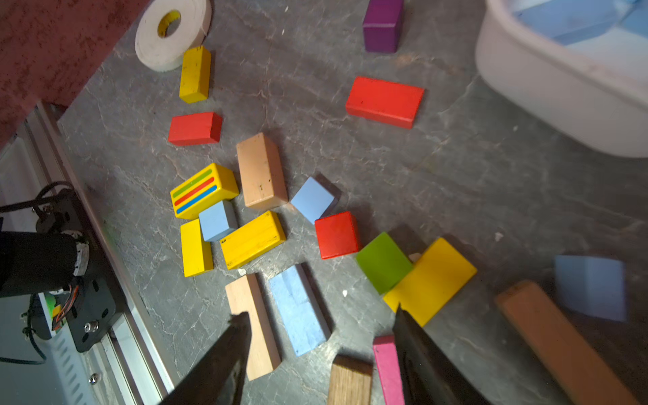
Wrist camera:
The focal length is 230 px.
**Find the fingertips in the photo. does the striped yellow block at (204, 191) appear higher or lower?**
Higher

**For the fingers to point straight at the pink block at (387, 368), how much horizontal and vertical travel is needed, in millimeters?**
Right by 47 millimeters, then down by 83 millimeters

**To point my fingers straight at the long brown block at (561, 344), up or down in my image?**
Down

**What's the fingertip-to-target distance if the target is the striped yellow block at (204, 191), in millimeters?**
Approximately 175 millimeters

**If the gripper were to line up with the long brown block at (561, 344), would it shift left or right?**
Right

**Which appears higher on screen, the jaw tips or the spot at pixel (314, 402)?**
The jaw tips

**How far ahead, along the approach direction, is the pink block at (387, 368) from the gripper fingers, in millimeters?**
Approximately 31 millimeters

